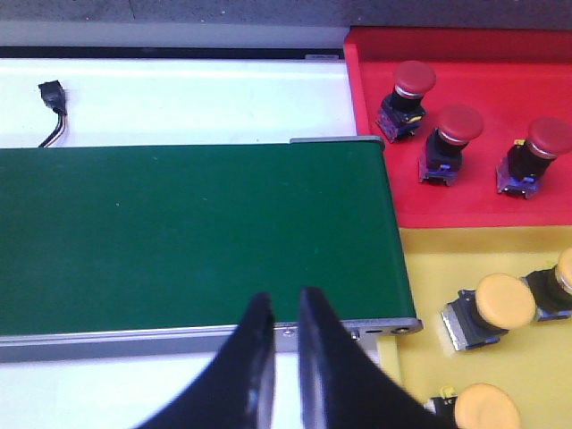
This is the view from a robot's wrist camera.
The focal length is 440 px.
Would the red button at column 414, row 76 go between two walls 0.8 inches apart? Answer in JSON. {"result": false}
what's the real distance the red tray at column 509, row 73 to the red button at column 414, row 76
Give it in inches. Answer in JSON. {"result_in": 7.3}
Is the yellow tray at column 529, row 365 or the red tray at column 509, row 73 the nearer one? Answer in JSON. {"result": "yellow tray"}
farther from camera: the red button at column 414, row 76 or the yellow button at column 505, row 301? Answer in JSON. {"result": "red button"}
